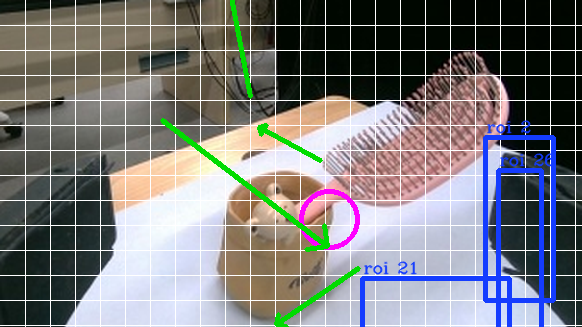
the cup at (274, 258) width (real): 7.6 centimetres
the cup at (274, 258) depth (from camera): 24.7 centimetres
